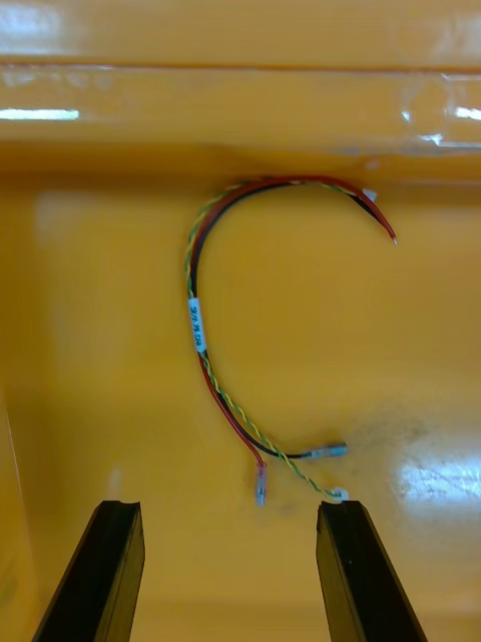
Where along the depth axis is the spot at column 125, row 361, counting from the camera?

Looks like 17.6 cm.

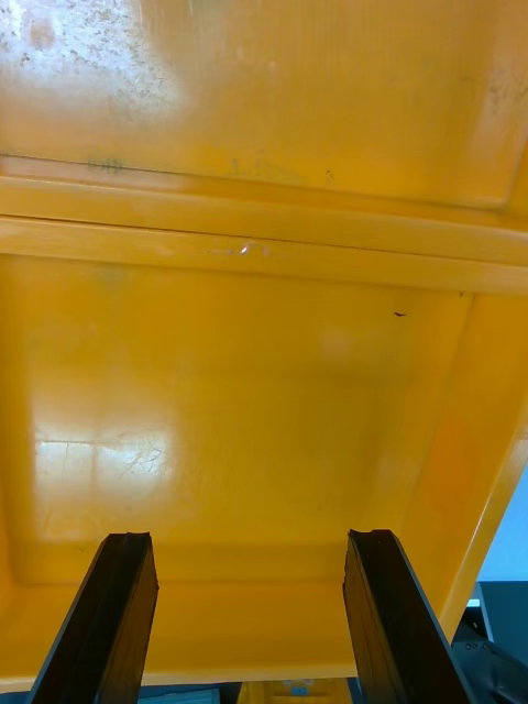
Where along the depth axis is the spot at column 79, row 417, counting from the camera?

Looks like 28.0 cm.

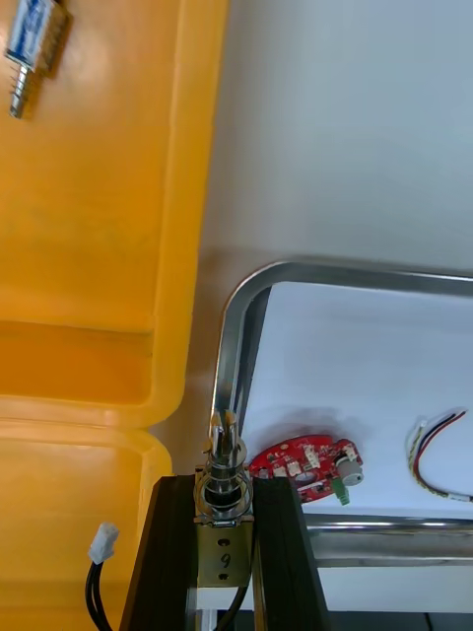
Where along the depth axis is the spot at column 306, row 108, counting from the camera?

Looks like 20.3 cm.

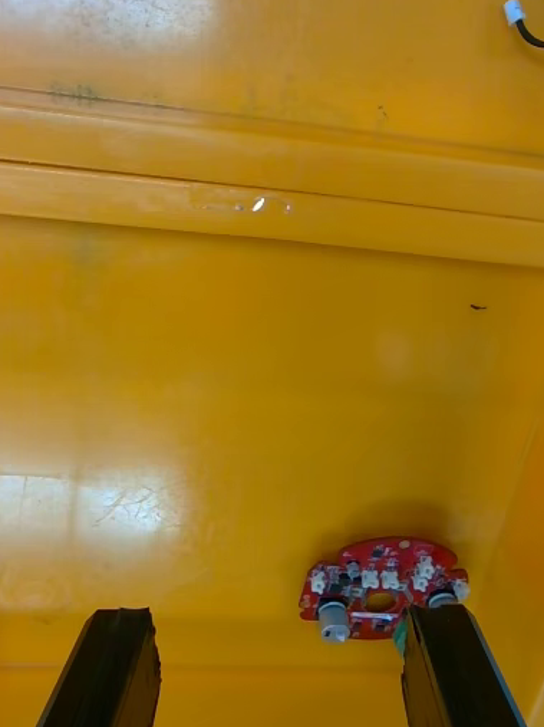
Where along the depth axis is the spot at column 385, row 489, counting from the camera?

Looks like 29.7 cm.

